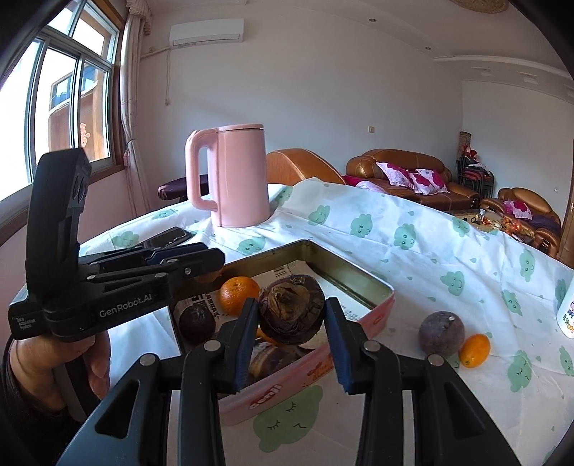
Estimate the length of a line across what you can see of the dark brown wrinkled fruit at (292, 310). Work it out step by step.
Real size ≈ 3.9 cm
Edges: (292, 275), (292, 344)
Apparent size = 344 − 275 = 69 px
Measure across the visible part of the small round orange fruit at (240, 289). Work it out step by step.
Real size ≈ 4.4 cm
Edges: (222, 307), (252, 279)
Apparent size = √((252 − 222)² + (307 − 279)²) = 41 px
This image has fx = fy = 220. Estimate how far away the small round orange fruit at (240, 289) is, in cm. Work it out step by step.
Distance from the camera = focal length × real size ÷ apparent size = 220 × 4.4 ÷ 41 = 23.6 cm
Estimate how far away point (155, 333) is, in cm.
19.8
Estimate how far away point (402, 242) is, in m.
0.376
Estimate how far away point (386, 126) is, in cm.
256.4
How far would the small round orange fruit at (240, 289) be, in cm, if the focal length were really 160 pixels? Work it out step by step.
Distance from the camera = focal length × real size ÷ apparent size = 160 × 4.4 ÷ 41 = 17.2 cm
